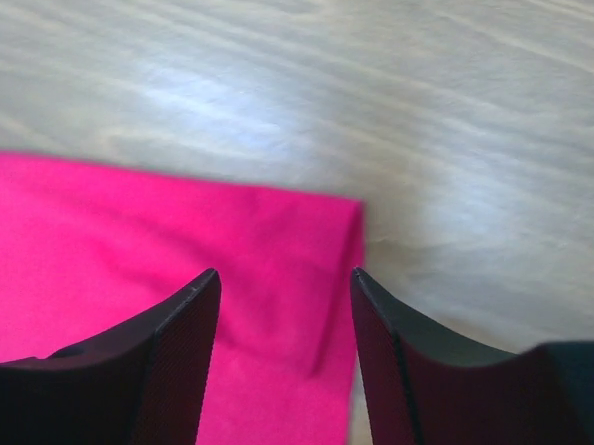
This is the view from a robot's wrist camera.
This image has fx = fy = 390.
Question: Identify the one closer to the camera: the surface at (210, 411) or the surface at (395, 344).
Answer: The surface at (395, 344).

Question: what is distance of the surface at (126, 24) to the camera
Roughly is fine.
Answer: 203mm.

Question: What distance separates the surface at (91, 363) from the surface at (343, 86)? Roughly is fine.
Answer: 157mm.

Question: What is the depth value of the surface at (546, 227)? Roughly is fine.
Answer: 172mm.

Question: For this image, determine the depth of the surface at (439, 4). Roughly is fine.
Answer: 169mm.

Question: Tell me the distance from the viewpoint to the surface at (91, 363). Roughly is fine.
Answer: 64mm.

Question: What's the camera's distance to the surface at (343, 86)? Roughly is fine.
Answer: 183mm.

